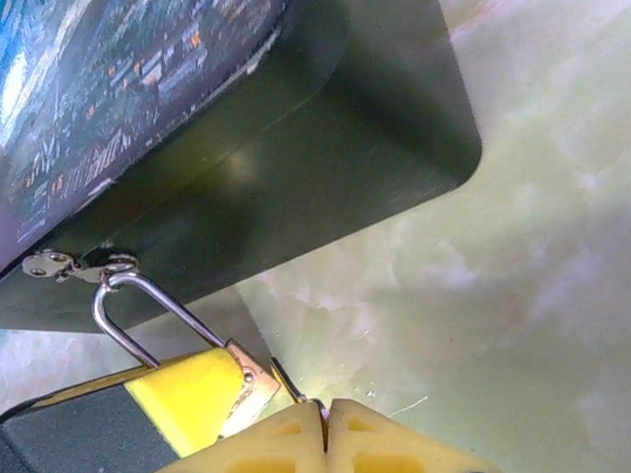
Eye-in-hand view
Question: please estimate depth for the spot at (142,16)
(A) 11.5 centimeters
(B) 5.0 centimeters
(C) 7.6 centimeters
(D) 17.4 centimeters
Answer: (A) 11.5 centimeters

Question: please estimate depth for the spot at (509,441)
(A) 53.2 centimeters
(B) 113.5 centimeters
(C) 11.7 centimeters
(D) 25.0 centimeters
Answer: (C) 11.7 centimeters

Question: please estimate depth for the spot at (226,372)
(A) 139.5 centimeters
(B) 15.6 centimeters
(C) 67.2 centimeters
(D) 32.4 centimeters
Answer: (B) 15.6 centimeters

